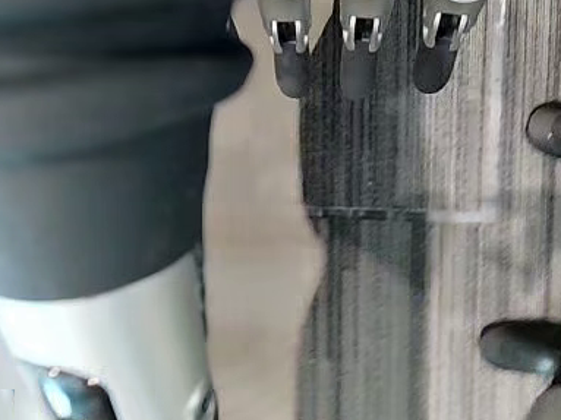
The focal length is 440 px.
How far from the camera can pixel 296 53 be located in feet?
0.480

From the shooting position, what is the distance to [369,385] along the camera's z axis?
2.084 ft

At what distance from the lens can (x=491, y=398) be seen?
1.939 feet

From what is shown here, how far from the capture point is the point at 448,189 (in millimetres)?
583

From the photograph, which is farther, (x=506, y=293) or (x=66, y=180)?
(x=506, y=293)

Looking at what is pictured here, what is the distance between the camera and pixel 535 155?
0.552 m

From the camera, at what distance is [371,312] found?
2.053ft

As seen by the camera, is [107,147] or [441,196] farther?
[441,196]

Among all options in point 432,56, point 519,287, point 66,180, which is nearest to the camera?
point 66,180

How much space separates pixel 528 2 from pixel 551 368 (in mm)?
465

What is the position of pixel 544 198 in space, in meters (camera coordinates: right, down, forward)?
(0.348, -0.015, 0.551)

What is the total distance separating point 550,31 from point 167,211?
64.0 centimetres

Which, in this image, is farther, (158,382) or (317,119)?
(317,119)

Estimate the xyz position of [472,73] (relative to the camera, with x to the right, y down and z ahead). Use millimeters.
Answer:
(256, -183, 563)

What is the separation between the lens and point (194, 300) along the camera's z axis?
7.3cm

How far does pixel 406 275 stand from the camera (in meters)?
0.608

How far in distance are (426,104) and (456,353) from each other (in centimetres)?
34.7

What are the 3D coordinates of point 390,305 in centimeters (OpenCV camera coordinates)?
(15.5, 13.4, 61.7)

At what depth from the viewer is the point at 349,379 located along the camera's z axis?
64.2 cm

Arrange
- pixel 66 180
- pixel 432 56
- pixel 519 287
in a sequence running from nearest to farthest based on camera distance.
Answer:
pixel 66 180
pixel 432 56
pixel 519 287

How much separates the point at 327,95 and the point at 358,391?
16.80 inches

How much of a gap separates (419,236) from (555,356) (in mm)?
219

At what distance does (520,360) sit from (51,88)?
62.2cm
